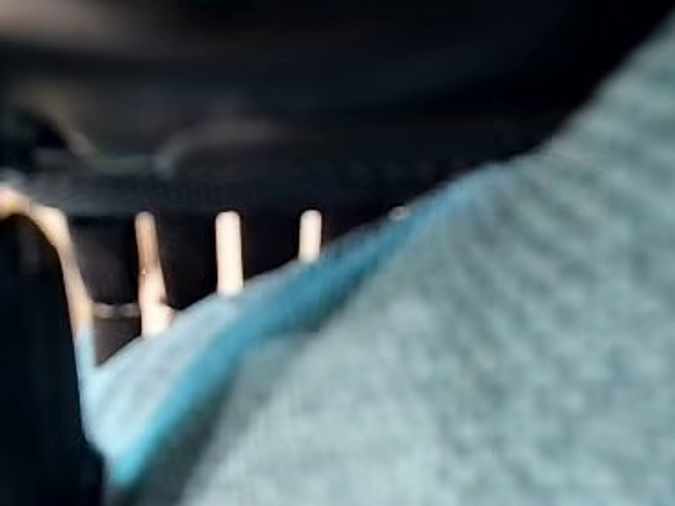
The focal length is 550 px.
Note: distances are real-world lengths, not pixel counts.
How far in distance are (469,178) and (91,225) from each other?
76 mm

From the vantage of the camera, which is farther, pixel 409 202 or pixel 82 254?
pixel 82 254

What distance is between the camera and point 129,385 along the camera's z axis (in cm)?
8.9

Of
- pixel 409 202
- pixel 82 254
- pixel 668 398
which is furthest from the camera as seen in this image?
pixel 82 254

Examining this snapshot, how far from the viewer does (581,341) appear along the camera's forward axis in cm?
4.3

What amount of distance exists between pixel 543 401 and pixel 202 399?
4.4 centimetres

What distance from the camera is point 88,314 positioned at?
0.122 meters

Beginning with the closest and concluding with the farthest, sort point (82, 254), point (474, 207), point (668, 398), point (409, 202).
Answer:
point (668, 398), point (474, 207), point (409, 202), point (82, 254)

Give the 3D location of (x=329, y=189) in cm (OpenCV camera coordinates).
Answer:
(-0.1, -0.8, 7.5)

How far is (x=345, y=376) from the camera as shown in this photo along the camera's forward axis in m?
0.060

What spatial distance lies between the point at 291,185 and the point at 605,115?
0.036 m

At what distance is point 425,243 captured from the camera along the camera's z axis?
63 millimetres

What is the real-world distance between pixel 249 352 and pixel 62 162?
0.033 m

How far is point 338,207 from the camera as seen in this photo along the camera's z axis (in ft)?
0.279

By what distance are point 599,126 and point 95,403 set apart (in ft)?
0.296

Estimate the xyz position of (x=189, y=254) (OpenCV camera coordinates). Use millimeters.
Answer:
(-33, 0, 118)

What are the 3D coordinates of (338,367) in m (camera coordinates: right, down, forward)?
(0.000, 0.013, 0.061)

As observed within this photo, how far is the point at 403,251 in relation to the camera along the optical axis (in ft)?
0.213

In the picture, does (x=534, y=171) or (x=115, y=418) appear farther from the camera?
(x=115, y=418)

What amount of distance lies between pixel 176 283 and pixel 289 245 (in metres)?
0.028

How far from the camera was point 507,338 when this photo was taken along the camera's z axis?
0.167 feet

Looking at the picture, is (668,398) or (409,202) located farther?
(409,202)

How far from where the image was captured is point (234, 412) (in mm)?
67
